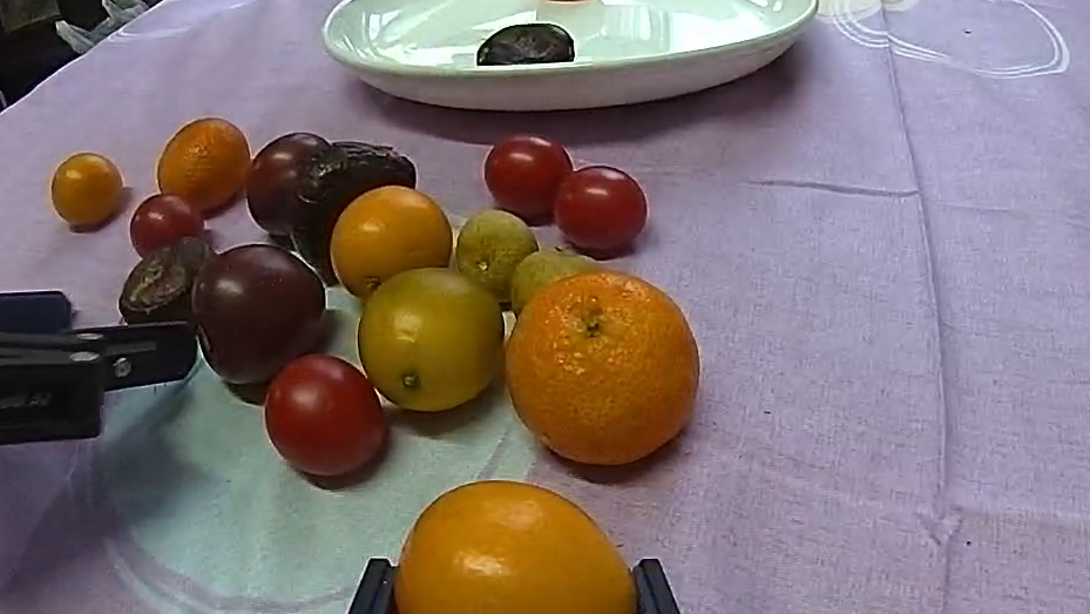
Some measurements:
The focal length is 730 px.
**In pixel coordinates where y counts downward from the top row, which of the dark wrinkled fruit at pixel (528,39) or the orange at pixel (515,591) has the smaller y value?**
the dark wrinkled fruit

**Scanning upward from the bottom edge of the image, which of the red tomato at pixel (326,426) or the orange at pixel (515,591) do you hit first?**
the orange

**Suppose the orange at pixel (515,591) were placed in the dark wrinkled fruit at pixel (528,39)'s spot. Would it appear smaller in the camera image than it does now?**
yes

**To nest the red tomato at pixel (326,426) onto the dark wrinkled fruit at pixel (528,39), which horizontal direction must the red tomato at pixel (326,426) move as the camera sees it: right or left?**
right

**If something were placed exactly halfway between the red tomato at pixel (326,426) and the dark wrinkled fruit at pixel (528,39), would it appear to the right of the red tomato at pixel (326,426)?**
yes

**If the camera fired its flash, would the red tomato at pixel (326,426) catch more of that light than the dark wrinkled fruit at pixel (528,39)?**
yes

